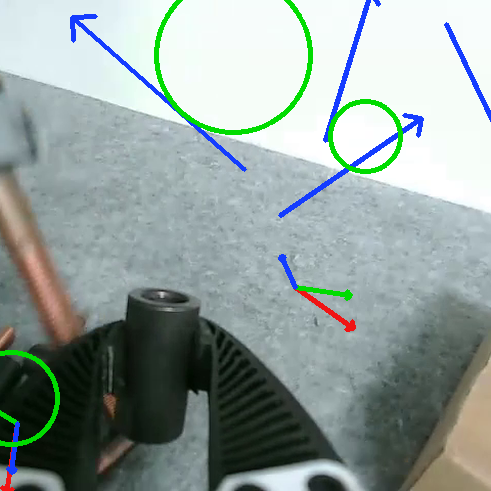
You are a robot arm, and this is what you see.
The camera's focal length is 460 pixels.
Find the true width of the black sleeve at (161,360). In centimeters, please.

roughly 1.8 cm

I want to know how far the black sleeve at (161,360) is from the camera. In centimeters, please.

roughly 11.7 cm

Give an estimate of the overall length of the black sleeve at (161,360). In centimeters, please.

roughly 4.0 cm

